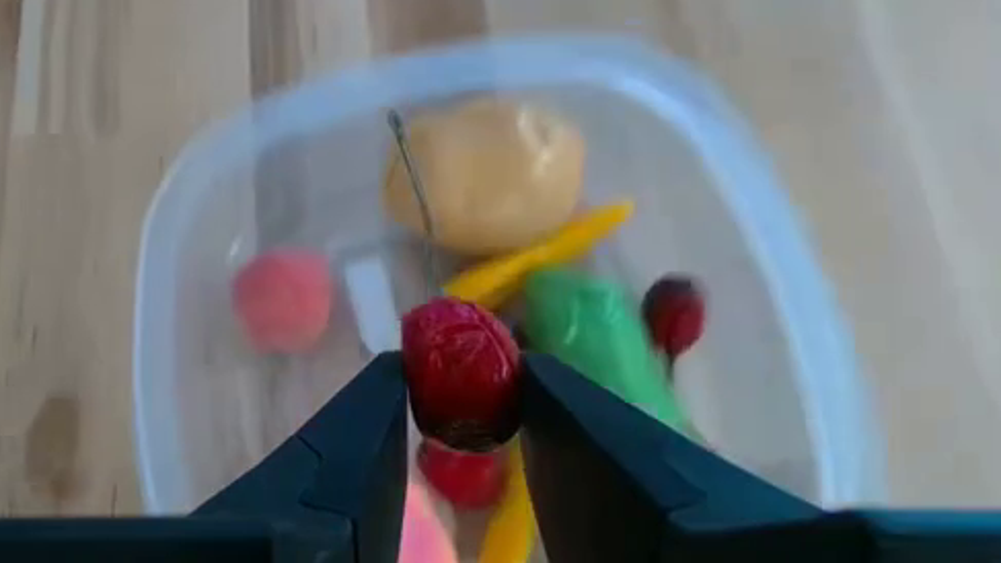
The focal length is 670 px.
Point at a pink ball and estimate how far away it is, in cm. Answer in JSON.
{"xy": [282, 282], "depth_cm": 21.0}
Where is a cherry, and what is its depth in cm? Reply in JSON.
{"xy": [461, 348], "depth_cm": 10.3}
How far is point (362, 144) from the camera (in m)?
0.25
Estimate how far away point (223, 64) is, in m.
0.26
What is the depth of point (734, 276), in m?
0.23
